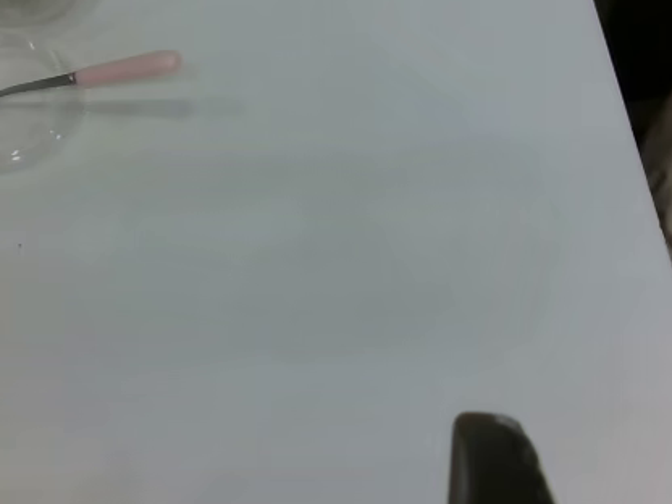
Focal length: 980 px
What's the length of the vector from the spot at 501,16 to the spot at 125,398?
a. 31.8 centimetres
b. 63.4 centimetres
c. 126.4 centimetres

a. 31.8 centimetres

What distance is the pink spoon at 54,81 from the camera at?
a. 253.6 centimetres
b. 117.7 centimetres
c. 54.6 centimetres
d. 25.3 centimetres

c. 54.6 centimetres

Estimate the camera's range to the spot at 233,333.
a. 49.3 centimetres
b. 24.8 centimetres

a. 49.3 centimetres

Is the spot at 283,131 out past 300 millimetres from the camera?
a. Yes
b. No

a. Yes

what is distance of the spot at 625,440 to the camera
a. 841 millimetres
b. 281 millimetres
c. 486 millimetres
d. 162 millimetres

c. 486 millimetres

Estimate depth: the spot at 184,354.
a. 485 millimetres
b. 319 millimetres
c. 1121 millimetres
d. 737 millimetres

a. 485 millimetres

